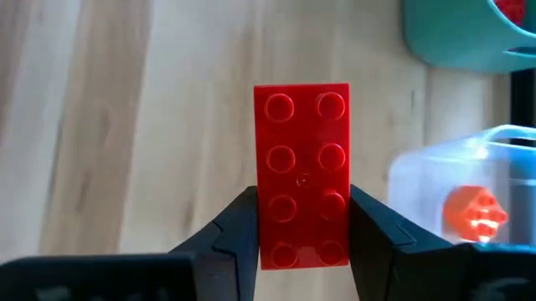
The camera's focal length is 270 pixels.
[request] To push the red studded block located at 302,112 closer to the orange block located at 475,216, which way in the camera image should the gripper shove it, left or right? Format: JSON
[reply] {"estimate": "right"}
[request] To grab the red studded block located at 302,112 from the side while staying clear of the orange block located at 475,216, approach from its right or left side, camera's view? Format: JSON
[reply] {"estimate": "left"}
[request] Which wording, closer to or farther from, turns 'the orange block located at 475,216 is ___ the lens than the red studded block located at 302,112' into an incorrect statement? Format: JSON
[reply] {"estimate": "closer to"}
